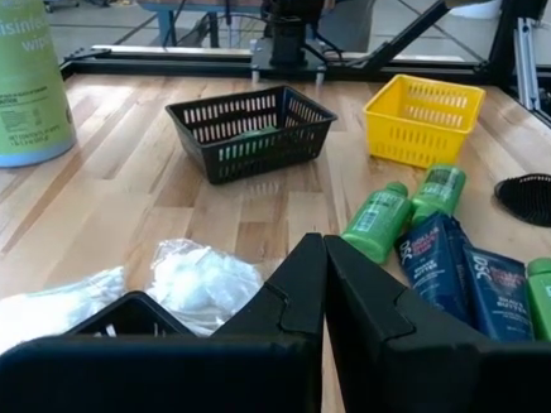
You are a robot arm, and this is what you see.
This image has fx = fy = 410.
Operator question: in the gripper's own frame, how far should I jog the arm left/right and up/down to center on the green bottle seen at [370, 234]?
right by 0.052 m, then down by 0.084 m

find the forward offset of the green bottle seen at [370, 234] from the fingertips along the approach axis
0.187 m

